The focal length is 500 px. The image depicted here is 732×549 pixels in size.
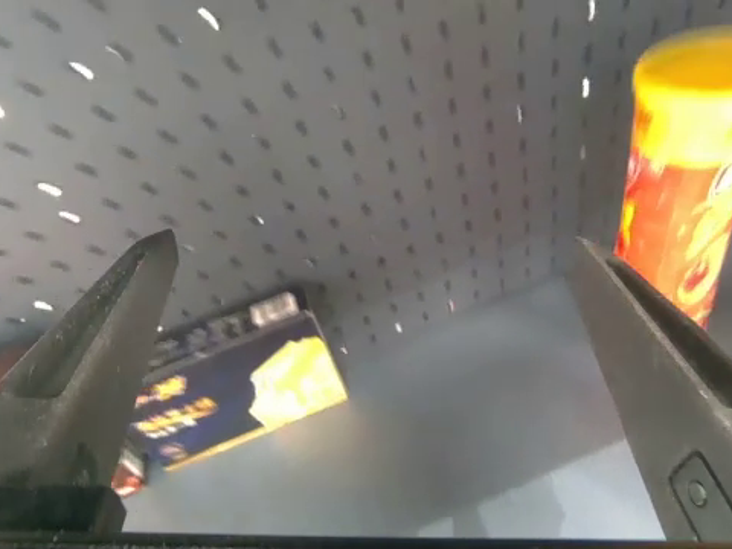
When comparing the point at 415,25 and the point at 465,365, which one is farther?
the point at 465,365

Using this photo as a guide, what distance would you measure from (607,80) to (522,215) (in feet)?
0.360

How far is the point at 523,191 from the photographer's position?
39.3 centimetres

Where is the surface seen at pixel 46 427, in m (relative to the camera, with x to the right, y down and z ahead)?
(-0.047, 0.022, 0.069)

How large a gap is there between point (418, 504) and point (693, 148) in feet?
0.858

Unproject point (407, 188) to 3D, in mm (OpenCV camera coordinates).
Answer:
(29, -61, 359)

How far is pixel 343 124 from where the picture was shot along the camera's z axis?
1.031 ft

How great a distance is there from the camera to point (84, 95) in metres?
0.254

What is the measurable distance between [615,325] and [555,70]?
0.287 meters

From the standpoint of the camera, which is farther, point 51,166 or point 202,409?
point 202,409

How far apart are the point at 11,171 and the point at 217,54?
5.15 inches

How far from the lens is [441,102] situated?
0.329m

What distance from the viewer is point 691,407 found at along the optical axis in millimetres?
85

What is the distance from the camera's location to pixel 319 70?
0.290 metres

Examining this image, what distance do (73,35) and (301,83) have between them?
119 mm

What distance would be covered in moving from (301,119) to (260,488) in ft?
0.850

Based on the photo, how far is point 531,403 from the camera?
1.223 ft

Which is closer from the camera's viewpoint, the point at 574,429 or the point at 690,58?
the point at 690,58

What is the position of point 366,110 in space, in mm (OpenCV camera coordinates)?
(0, -102, 315)

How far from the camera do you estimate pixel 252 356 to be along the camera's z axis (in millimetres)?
348

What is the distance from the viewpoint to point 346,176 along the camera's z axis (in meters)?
0.337
